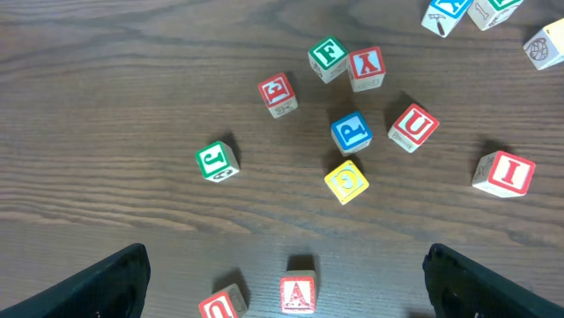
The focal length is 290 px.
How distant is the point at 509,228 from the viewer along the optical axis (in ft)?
0.842

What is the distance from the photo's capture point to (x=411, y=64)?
0.301m

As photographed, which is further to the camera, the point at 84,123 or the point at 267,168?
the point at 84,123

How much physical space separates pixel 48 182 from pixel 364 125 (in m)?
0.380

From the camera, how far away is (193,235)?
1.002 ft

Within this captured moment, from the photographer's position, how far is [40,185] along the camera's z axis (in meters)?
0.351

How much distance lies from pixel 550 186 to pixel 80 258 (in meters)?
0.486

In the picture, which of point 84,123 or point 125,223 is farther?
point 84,123

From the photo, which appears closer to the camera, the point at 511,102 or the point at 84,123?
the point at 511,102

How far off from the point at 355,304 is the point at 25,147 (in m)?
0.440

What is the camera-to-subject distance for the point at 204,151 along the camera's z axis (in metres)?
0.289

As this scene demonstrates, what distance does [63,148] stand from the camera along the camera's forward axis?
35.6cm

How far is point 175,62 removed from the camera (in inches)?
13.85

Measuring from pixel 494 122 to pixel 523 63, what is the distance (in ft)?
0.224

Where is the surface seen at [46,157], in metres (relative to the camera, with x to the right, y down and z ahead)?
(-0.300, -0.002, 0.357)

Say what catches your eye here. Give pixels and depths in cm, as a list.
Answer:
- yellow cube (346, 180): 25.9 cm

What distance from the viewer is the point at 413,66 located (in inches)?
11.81

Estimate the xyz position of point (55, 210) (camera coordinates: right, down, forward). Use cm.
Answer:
(-27.5, 6.1, 34.0)
